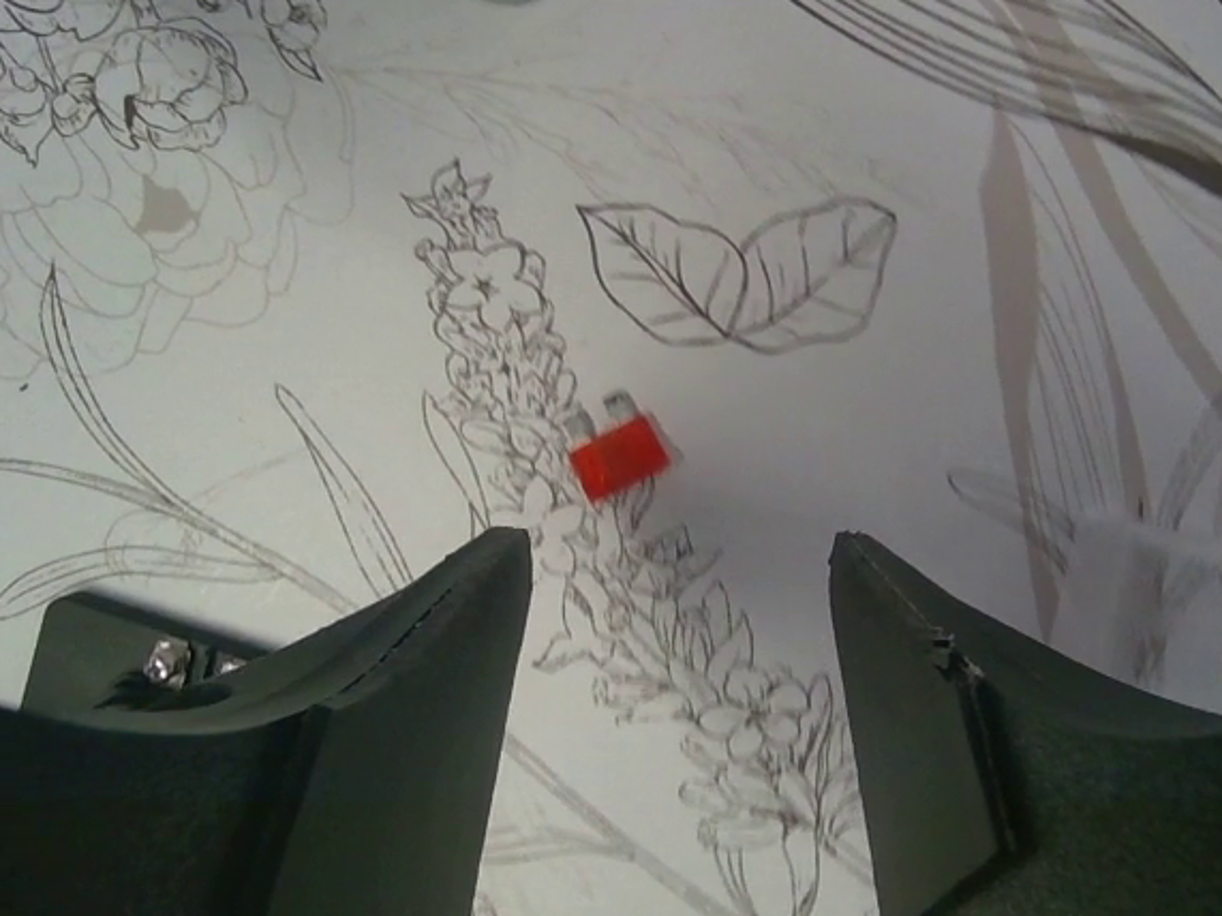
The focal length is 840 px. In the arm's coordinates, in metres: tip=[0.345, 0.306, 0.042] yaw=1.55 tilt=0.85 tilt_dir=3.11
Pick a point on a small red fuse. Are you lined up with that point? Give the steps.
Small red fuse: at (625, 454)
Spot straight below the gripper: (665, 527)
Error right in the image ≈ -0.008 m
Error up in the image ≈ 0.016 m
Image right, in the arm's axes = (cos(yaw), sin(yaw)) = (cos(1.55), sin(1.55)) = (0.021, 1.000)
Image up, in the arm's axes = (-sin(yaw), cos(yaw)) = (-1.000, 0.021)
Move = error right · image right + error up · image up = -0.008 · (0.021, 1.000) + 0.016 · (-1.000, 0.021) = (-0.016, -0.008) m
Target = tip + move = (0.345, 0.306) + (-0.016, -0.008) = (0.329, 0.298) m
Distance to move = √((-0.016)² + (-0.008)²) = 0.018 m
Lined up (within 0.02 m)? 0.018 < 0.02, so yes
